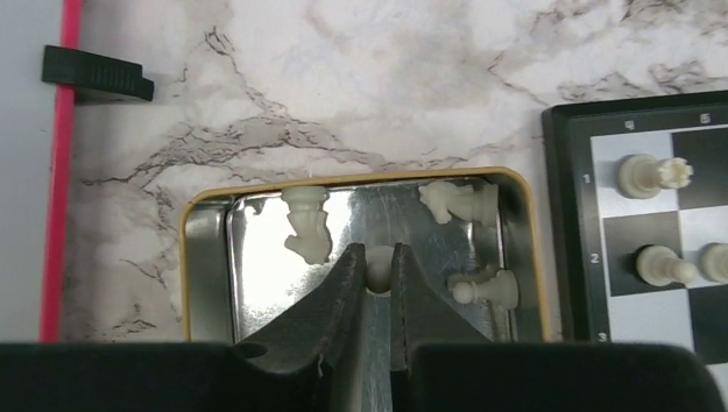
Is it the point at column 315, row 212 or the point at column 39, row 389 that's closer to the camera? The point at column 39, row 389
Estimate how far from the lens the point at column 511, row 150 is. 0.212 m
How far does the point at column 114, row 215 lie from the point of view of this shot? 0.219 m
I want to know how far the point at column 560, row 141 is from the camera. 0.196 m
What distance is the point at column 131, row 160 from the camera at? 0.219 m
